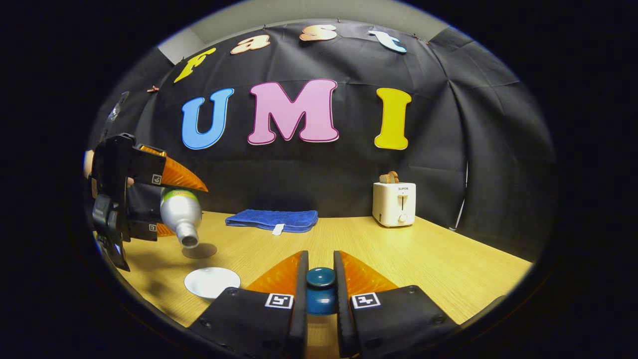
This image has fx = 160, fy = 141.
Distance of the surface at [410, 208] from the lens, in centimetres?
around 47.5 cm
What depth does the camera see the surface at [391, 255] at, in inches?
around 12.0 in
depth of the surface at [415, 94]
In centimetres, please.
around 52.3 cm
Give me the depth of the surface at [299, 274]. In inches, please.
around 3.8 in
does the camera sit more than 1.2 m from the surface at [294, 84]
no
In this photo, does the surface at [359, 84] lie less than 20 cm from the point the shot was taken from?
no
